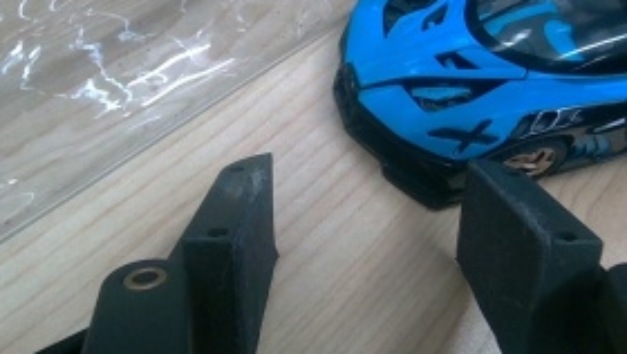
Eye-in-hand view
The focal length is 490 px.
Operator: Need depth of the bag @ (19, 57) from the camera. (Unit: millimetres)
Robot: I'd estimate 135 millimetres.
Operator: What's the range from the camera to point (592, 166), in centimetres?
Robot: That's 12.3 centimetres.
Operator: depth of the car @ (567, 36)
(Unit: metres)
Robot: It's 0.108 metres away.
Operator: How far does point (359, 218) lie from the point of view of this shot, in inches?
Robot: 4.5 inches from the camera.
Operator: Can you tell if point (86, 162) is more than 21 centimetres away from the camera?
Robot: No.
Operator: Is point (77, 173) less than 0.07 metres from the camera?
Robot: No.
